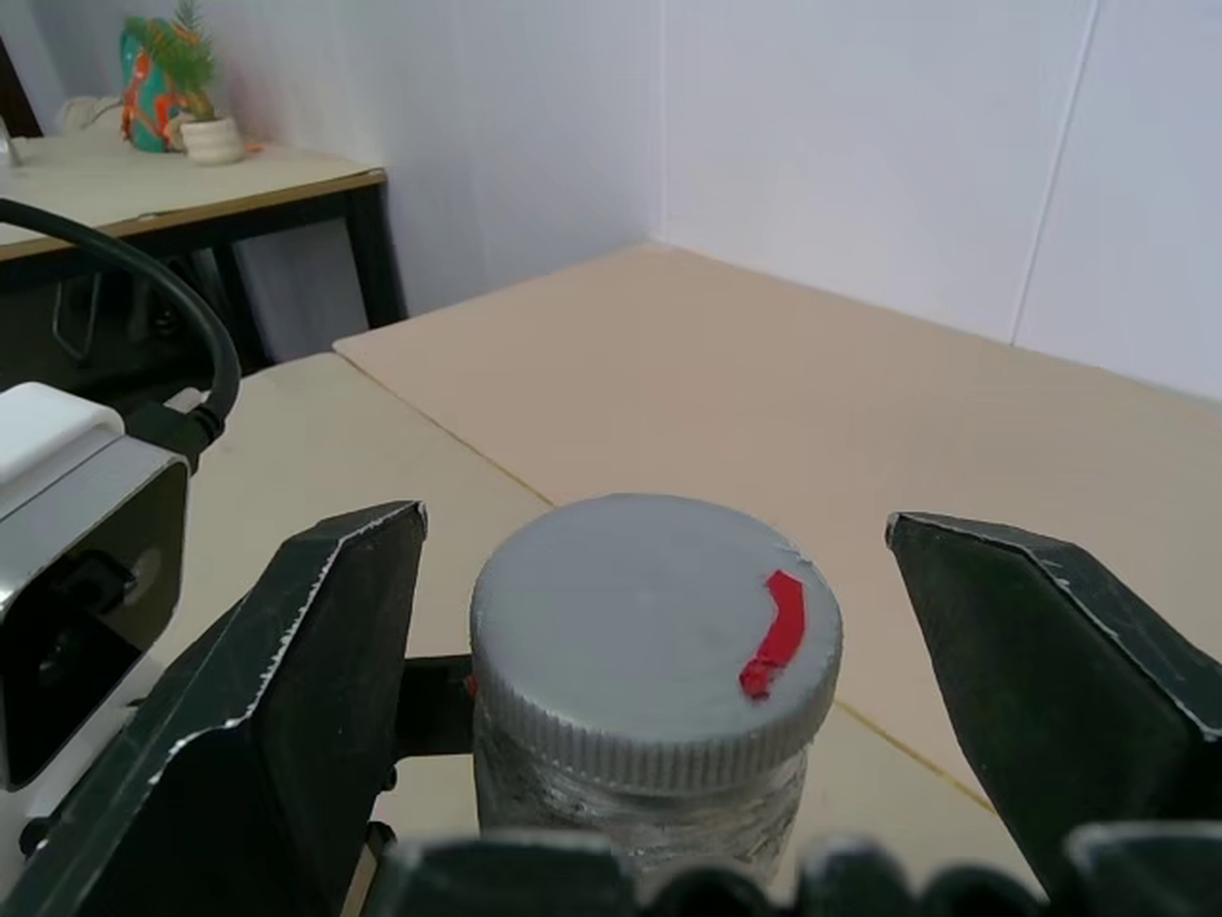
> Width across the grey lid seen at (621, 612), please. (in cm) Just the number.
4.1
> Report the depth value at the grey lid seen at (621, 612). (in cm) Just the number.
8.2
